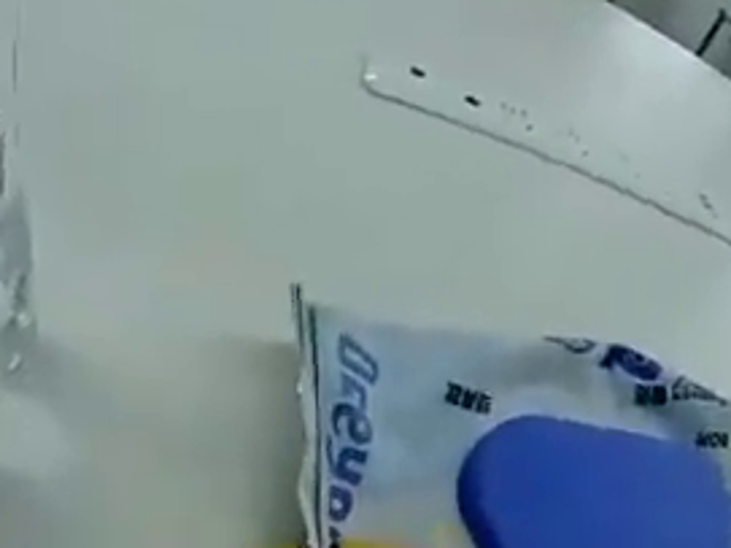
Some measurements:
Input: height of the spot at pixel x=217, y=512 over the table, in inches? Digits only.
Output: 0.0
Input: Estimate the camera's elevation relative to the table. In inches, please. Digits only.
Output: 5.1
